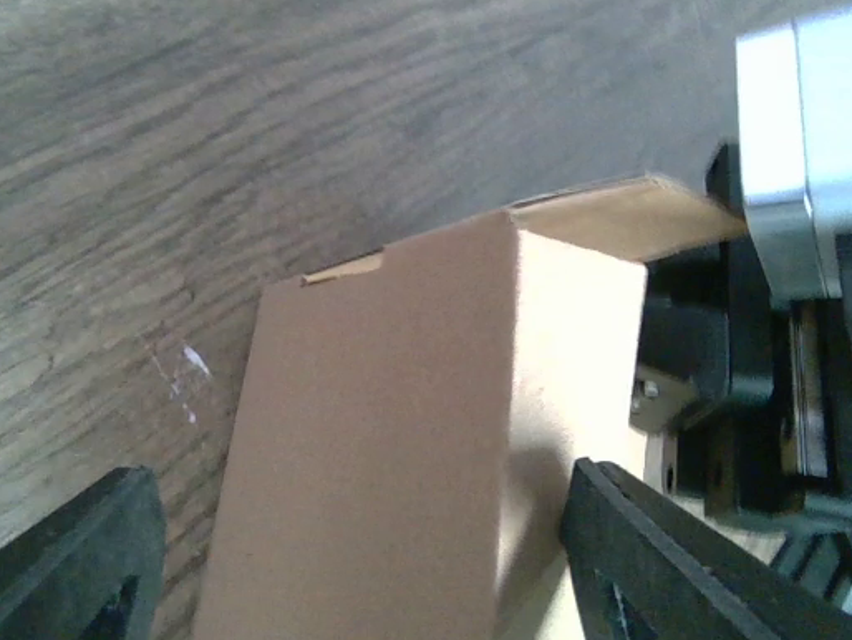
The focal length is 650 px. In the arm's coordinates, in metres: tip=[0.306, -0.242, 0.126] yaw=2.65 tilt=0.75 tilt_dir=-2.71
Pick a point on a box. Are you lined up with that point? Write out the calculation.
Box: pixel (531, 299)
Where the gripper would land, going straight down: (173, 430)
Offset right in the image ~ 0.027 m
Offset up in the image ~ 0.030 m
Image right, in the arm's axes = (cos(yaw), sin(yaw)) = (cos(2.65), sin(2.65)) = (-0.882, 0.472)
Image up, in the arm's axes = (-sin(yaw), cos(yaw)) = (-0.472, -0.882)
Move = offset right * image right + offset up * image up = 0.027 * (-0.882, 0.472) + 0.030 * (-0.472, -0.882) = (-0.038, -0.014) m
Goal = tip + move = (0.306, -0.242) + (-0.038, -0.014) = (0.268, -0.256) m
Length of the move = sqrt((-0.038)**2 + (-0.014)**2) = 0.040 m
Lined up (within 0.02 m)? 0.040 >= 0.02, so no
